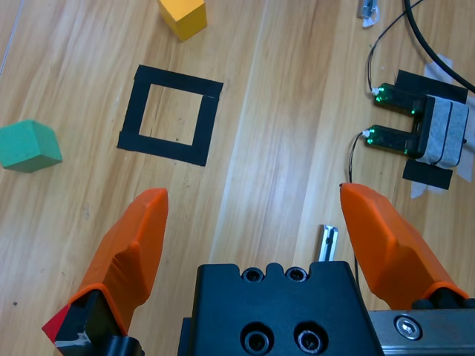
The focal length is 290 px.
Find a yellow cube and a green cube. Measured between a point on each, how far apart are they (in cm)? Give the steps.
Yellow cube: pixel (182, 15), depth ≈ 30.9 cm
Green cube: pixel (28, 146), depth ≈ 28.8 cm
Difference in the image plane ≈ 20.7 cm
Depth difference = 30.9 − 28.8 = 2.1 cm
Straight-line distance = √(difference in the image plane² + depth difference²) = √(20.7² + 2.1²) = 20.8 cm
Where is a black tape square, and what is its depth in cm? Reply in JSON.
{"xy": [178, 79], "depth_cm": 34.2}
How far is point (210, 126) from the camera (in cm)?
33.7
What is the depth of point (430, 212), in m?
0.334
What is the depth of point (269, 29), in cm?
35.1
